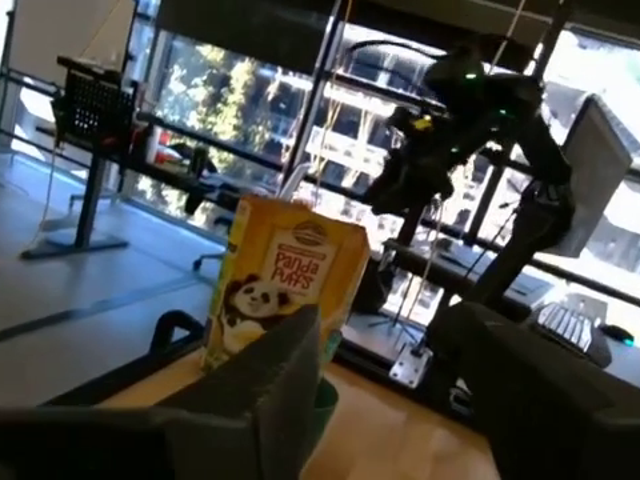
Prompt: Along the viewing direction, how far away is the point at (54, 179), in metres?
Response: 3.894 m

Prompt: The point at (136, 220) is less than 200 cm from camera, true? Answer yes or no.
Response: no

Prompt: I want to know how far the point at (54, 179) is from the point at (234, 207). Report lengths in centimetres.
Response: 258.4 cm

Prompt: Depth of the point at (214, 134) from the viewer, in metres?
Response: 4.013 m

